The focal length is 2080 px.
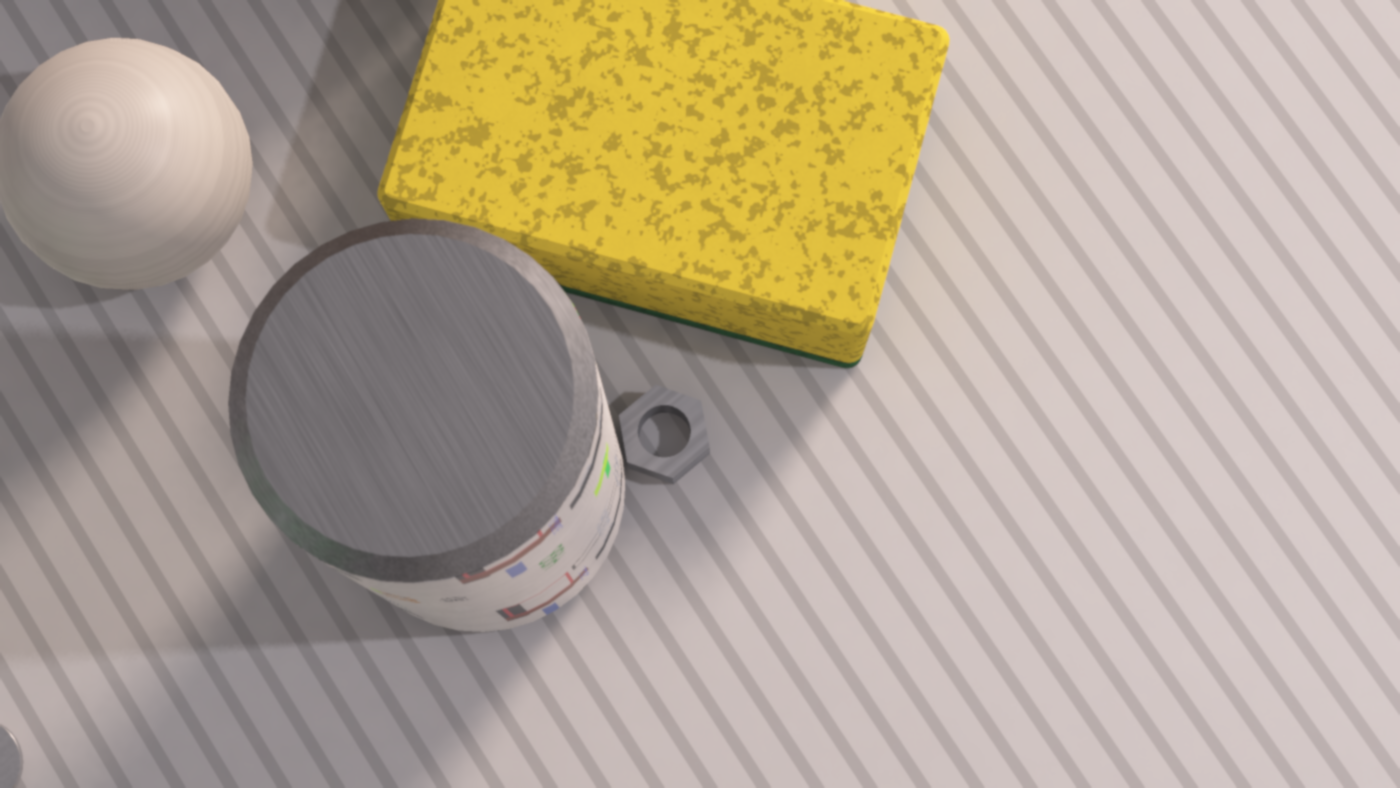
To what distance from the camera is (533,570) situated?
0.402 meters

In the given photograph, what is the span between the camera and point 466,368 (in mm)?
368

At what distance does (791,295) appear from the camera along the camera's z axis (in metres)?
0.455

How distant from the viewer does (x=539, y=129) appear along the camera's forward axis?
1.516 ft

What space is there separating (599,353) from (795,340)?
0.160 feet

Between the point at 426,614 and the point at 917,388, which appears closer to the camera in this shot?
the point at 426,614

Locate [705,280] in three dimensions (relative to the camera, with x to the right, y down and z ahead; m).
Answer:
(0.001, -0.025, 0.455)

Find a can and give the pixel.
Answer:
(431, 423)

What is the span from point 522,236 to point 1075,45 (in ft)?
0.485

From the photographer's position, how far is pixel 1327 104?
50.4 centimetres

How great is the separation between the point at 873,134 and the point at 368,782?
18.6 centimetres

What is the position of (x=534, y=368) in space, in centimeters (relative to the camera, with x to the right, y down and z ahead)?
(-2.9, -0.4, 36.8)

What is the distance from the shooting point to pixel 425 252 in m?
0.372

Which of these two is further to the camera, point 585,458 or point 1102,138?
point 1102,138

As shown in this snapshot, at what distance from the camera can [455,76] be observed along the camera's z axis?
465 mm

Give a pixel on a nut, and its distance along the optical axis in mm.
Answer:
(659, 405), 481 mm

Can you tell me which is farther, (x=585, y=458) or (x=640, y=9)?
(x=640, y=9)

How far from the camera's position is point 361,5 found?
1.673ft

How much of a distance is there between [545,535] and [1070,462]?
160 mm
